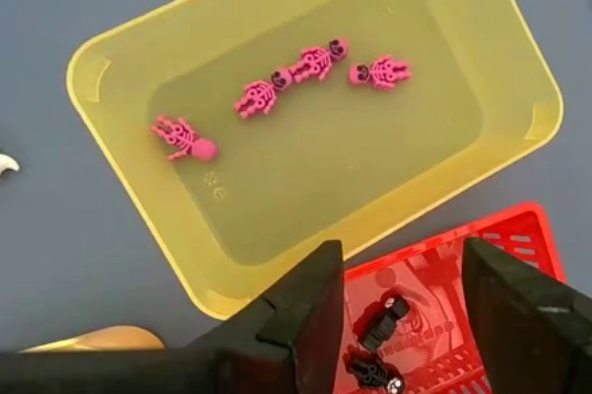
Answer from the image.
Ignoring sideways offset, the yellow tray at x=521, y=93 is ahead of the fingertips along the gripper's axis by 13 cm.
For a straight-on approach to the red tray at x=439, y=311, shift the end effector 4 cm right and 10 cm down.
In the pointing direction, the distance still to close between the jaws and the red tray at x=439, y=311 is 12 cm.
